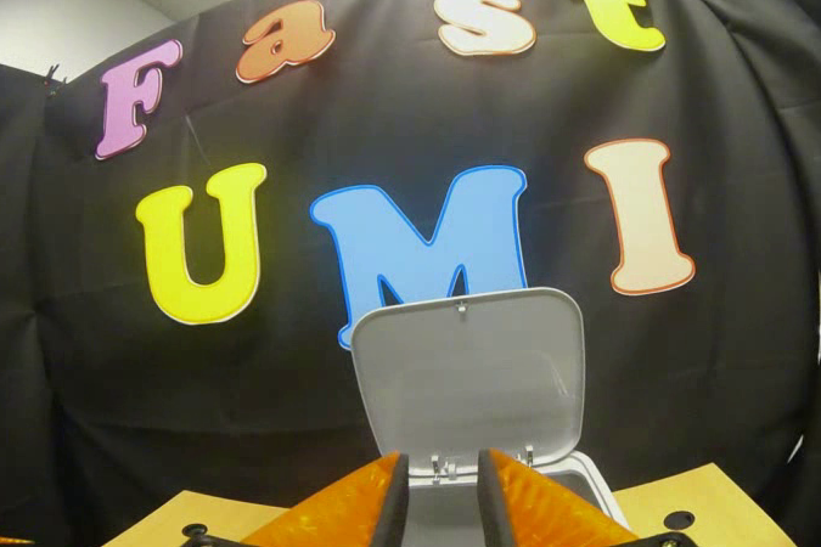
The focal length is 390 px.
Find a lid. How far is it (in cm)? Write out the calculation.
Pixel: (467, 362)
Endpoints: (362, 398), (583, 369)
Span in pixels = sqrt((583 - 362)^2 + (398 - 369)^2) = 223 px
Actual span ≈ 19.1 cm
Distance = focal length * actual span / span in pixels = 390 * 19.1 / 223 = 33.4 cm
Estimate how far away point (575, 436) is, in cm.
32.4
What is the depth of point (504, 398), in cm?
32.1
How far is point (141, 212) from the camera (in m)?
0.60
